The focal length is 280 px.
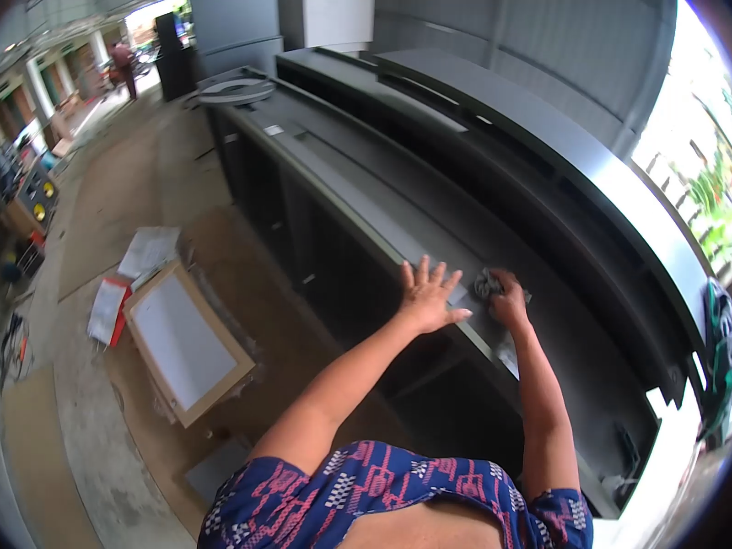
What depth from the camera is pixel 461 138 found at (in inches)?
23.90

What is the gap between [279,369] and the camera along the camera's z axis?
1.259 meters

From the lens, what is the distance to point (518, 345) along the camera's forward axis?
0.427 metres

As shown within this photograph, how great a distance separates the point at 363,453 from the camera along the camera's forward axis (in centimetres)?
27.2

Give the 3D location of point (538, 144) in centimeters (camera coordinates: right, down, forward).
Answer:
(39.4, -28.2, 49.3)

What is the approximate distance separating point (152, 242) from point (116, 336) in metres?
0.686

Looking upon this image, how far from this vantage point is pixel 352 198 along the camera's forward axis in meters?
0.656

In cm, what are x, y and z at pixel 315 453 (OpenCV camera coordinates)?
(-5.2, 20.6, 27.1)

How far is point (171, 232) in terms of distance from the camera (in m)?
1.378

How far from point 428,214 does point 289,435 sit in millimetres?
563

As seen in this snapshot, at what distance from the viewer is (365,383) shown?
15.20 inches

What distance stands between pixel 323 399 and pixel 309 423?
4.4 cm

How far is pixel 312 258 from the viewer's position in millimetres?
1108

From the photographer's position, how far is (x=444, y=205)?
659 mm

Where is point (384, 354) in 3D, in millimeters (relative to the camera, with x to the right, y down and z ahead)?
(29, 120, 410)

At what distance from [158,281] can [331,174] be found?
3.298 ft

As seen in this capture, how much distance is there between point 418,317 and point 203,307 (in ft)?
3.089

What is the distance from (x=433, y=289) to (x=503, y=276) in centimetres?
16.9
